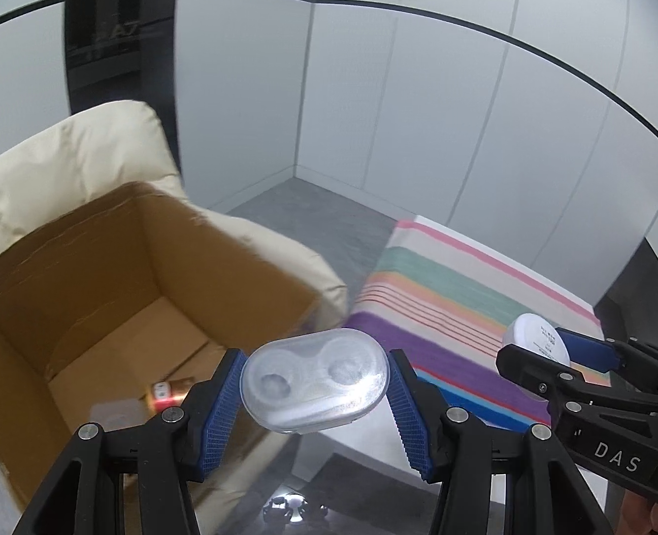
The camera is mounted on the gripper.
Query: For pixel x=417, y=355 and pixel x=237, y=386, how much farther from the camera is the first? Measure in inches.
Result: 11.7
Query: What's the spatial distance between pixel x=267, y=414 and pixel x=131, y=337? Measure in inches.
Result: 15.6
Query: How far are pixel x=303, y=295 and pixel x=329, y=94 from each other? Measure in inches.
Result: 54.7
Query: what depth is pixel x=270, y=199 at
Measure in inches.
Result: 59.0
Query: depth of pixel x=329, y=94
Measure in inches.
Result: 51.9
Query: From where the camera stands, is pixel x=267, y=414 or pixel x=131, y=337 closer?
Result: pixel x=267, y=414
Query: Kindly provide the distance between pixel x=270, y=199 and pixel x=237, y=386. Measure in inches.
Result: 57.9
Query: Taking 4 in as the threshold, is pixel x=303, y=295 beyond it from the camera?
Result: yep
